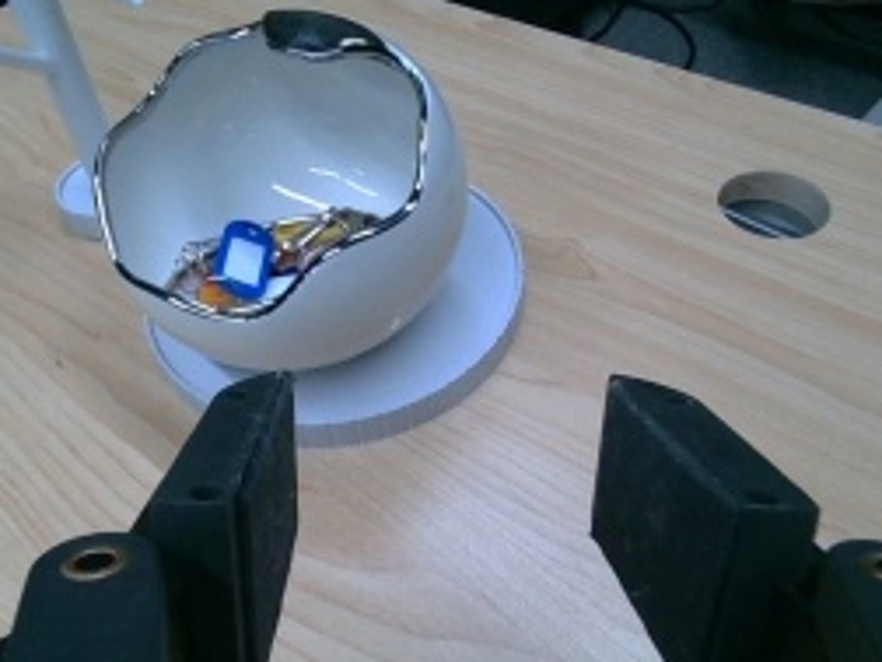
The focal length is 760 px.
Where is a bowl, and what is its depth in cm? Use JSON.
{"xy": [281, 190], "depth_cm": 32.7}
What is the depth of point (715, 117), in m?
0.401
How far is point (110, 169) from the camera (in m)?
0.283
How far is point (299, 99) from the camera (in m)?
0.308
